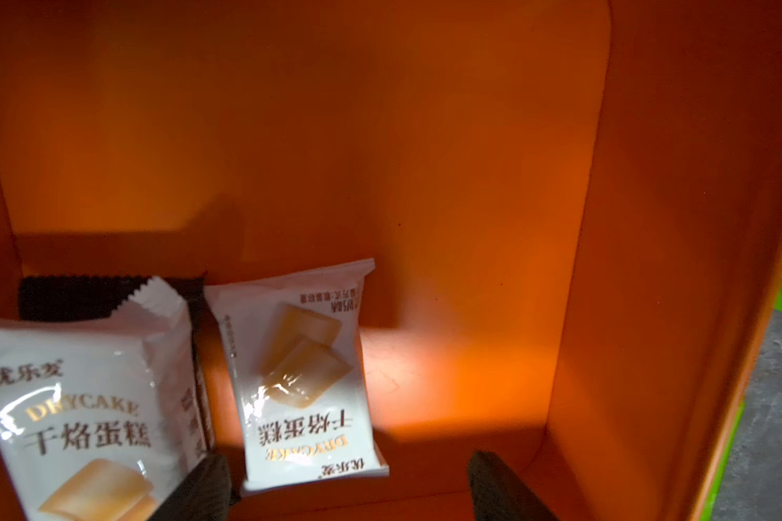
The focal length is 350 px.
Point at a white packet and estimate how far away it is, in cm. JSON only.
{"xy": [288, 318], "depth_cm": 10.7}
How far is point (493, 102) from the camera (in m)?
0.11
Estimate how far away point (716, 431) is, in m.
0.09
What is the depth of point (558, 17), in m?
0.11
